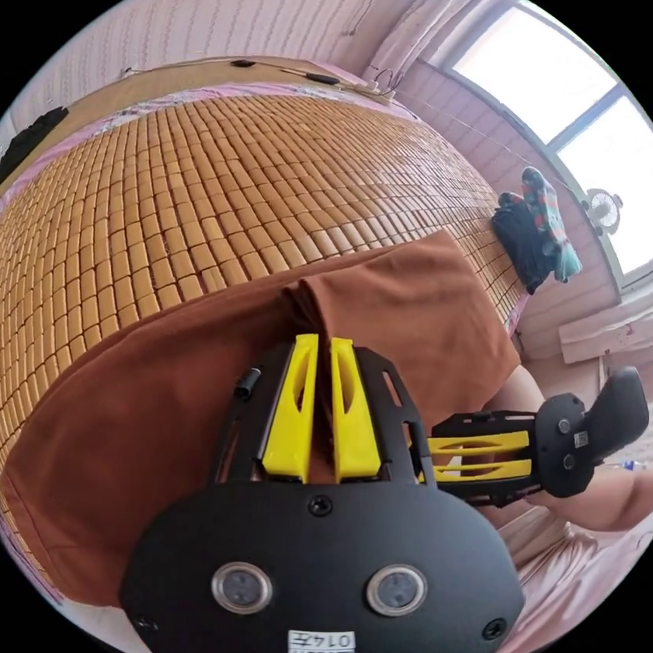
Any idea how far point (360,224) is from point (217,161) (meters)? 0.247 m
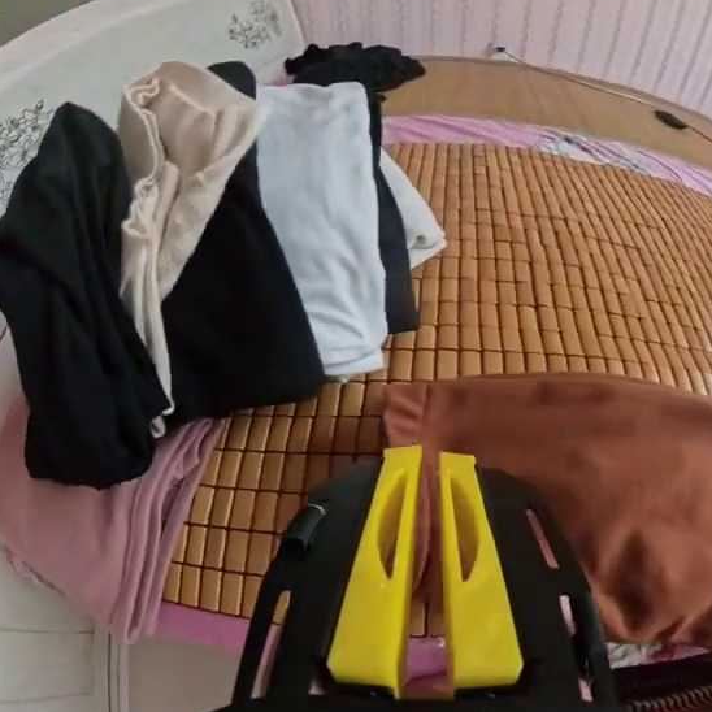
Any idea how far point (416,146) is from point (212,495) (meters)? 0.720 m
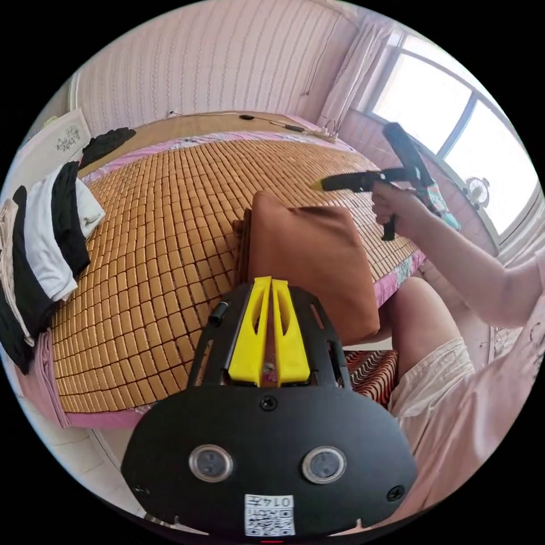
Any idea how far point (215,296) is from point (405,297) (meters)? 0.490 m
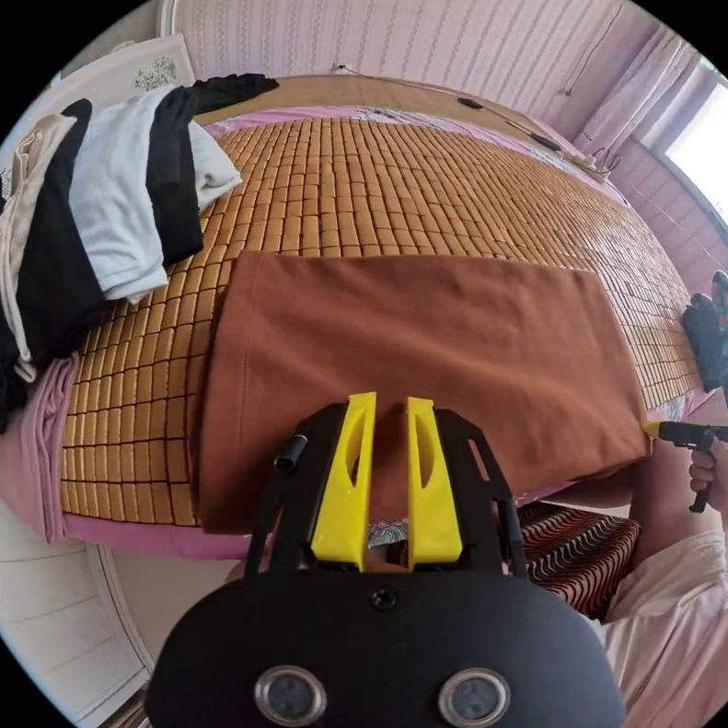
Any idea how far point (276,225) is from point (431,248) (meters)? 0.202 m
